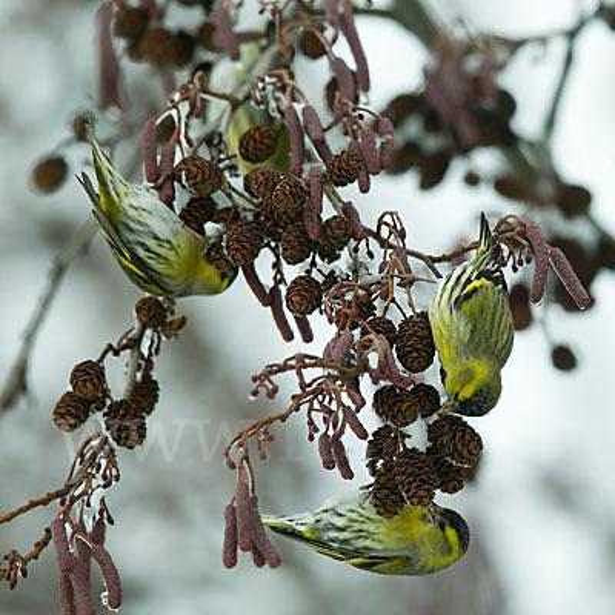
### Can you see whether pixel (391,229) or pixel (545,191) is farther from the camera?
My answer is pixel (545,191).

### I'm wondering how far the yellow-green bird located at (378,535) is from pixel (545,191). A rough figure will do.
approx 0.45 meters

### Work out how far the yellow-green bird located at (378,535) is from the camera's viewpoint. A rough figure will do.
It's roughly 0.82 meters from the lens.

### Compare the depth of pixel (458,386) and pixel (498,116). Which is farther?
Pixel (498,116), by depth.

